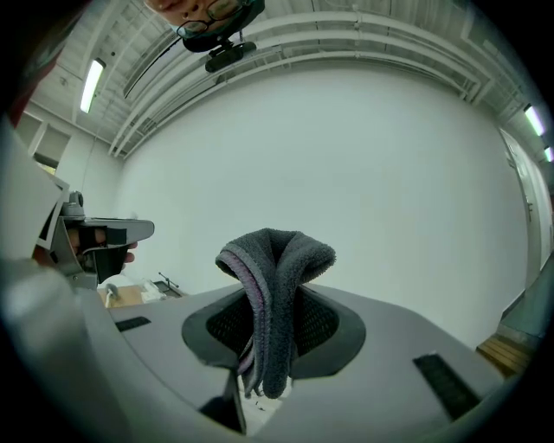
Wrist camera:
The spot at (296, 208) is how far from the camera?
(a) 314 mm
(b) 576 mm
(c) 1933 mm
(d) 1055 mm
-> b
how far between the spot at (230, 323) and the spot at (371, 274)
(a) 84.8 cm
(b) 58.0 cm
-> b
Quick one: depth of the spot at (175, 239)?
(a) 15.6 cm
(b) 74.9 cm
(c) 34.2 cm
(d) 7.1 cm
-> b
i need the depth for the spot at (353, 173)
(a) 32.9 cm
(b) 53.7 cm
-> b
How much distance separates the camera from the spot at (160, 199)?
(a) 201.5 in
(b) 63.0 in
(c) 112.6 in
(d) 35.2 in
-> d
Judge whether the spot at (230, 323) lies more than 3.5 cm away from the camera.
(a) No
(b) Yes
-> b
